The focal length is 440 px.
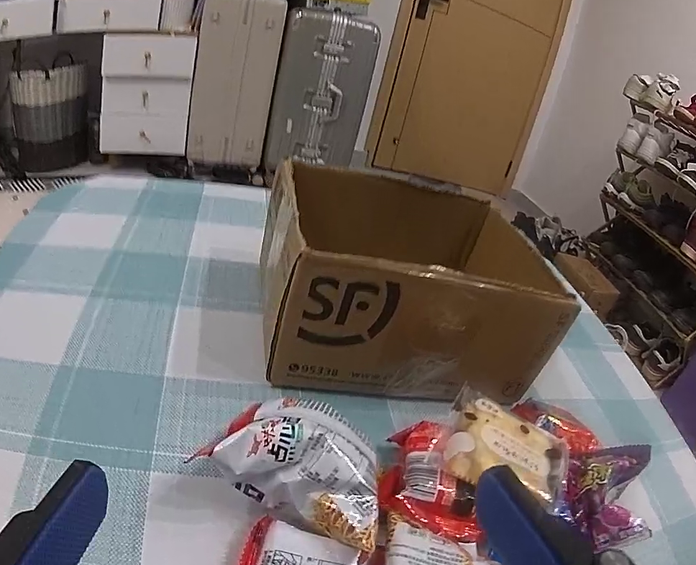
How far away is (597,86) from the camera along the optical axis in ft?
6.52

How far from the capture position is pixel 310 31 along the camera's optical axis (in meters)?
1.42

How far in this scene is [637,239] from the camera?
5.151 feet

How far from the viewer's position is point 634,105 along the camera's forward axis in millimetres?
1589

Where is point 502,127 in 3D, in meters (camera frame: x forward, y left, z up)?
(2.368, -0.910, 0.913)

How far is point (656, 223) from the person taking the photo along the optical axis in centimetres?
136.9

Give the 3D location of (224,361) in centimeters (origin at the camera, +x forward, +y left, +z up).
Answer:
(25.3, 7.3, -4.6)

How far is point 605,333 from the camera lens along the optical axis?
0.43 meters

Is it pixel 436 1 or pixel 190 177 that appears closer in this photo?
pixel 190 177

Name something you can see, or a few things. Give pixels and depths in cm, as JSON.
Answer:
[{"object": "open cardboard box", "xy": [412, 289], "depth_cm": 22.0}]

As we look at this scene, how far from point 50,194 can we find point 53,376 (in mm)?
282

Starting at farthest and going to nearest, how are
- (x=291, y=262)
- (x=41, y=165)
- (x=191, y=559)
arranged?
(x=41, y=165) → (x=291, y=262) → (x=191, y=559)

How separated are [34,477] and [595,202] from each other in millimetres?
2420

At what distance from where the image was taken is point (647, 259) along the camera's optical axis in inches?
57.95

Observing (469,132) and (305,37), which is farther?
(469,132)

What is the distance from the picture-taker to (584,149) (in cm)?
210.4

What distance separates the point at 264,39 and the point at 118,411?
5.105 ft

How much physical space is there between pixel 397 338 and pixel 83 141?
183.9cm
